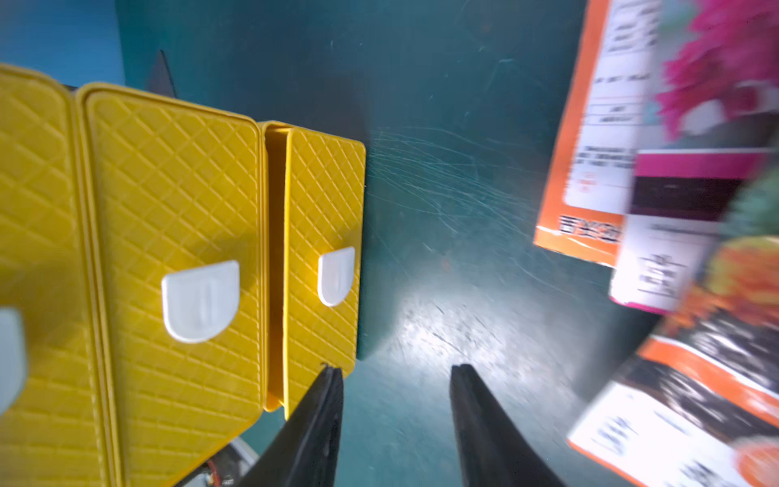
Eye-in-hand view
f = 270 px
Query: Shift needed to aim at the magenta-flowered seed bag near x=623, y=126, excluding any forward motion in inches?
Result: Right: 4.2 in; up: 2.8 in
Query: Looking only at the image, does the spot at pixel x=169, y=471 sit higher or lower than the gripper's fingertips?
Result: Lower
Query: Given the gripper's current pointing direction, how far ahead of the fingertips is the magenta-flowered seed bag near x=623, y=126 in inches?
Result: 3.0 in
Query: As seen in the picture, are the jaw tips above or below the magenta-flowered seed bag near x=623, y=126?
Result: Below
